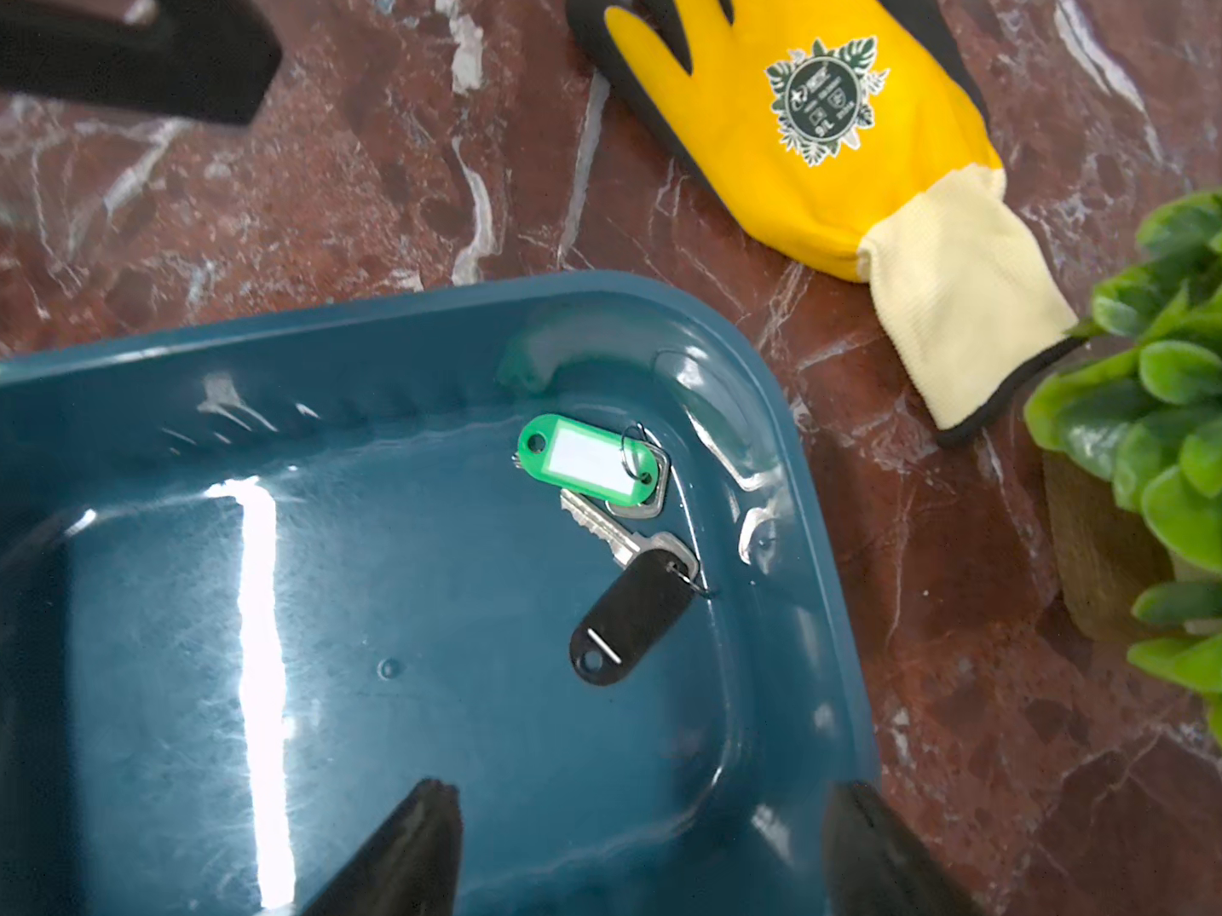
Prompt: Using screen coordinates where y increases downward, is the dy needed to move a cursor from the green tag at <591, 462> to the black tag at <631, 617> negative or positive?
Response: positive

Prompt: Measuring in pixels up from the bottom edge of the photo, is the black tag at <631, 617> at a lesser height than the green tag at <591, 462>?
Response: yes

